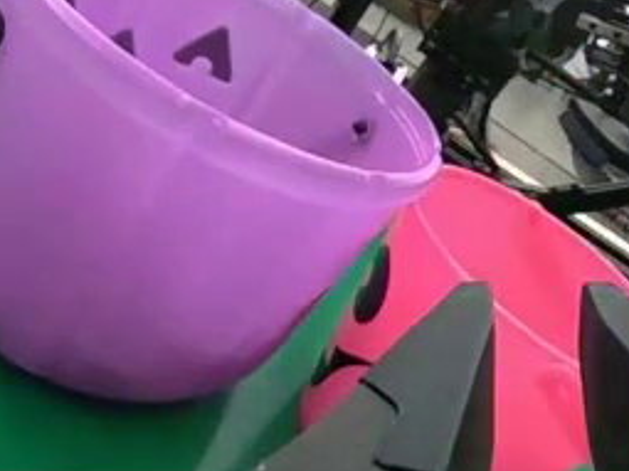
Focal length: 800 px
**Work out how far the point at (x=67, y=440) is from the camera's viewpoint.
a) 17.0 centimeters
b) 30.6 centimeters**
b) 30.6 centimeters

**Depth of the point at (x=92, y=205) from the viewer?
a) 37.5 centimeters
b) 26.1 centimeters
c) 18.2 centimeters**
b) 26.1 centimeters

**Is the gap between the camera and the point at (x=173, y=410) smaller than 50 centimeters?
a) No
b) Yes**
b) Yes

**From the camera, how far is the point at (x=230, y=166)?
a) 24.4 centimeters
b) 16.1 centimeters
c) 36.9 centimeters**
a) 24.4 centimeters

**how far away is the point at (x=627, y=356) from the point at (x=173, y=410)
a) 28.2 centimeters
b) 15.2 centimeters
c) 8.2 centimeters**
a) 28.2 centimeters

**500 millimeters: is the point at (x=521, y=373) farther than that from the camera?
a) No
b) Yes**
a) No

